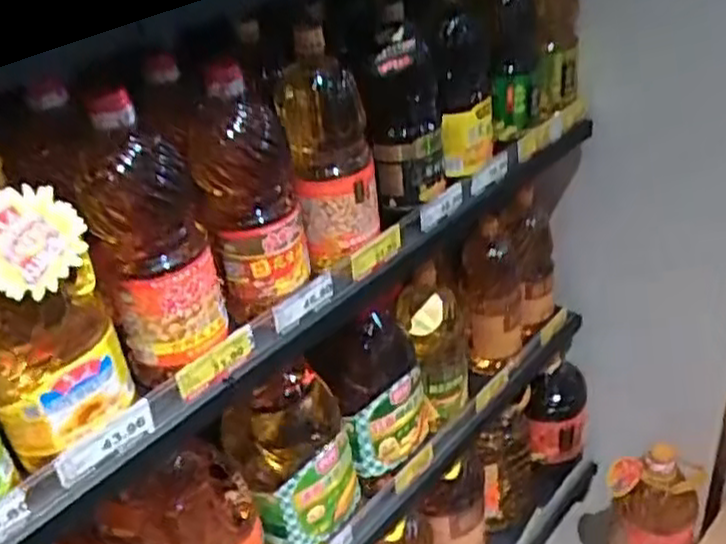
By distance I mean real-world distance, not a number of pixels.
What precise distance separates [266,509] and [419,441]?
0.27 meters

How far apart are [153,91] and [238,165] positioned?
144 millimetres

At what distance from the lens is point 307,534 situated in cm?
101.8

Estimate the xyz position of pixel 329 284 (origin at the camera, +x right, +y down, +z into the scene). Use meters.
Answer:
(-0.038, 0.014, 0.875)

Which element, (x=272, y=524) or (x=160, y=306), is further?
(x=272, y=524)

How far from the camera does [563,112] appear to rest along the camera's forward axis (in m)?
1.25

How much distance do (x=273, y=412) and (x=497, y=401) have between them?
19.55 inches

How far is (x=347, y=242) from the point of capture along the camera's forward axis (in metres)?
0.91

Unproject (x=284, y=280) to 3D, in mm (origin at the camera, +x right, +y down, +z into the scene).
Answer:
(-86, 9, 835)

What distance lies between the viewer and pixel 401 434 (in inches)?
43.66

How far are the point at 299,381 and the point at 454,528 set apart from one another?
0.52 m

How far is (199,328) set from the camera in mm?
754

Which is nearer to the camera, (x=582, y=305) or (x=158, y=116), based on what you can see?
(x=158, y=116)

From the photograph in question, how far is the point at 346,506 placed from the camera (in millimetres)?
1062

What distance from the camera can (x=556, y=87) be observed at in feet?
3.95

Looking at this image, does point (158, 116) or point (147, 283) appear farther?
point (158, 116)

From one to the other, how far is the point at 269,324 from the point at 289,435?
0.889 feet

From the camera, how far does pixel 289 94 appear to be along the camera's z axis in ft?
2.72

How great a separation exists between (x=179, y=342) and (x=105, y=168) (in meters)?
0.18

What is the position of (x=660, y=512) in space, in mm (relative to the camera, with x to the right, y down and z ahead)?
(539, 436, 1384)

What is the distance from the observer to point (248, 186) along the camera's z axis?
778 millimetres

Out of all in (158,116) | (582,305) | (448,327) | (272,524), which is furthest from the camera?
(582,305)

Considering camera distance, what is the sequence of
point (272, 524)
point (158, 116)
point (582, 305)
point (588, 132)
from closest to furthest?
point (158, 116) < point (272, 524) < point (588, 132) < point (582, 305)
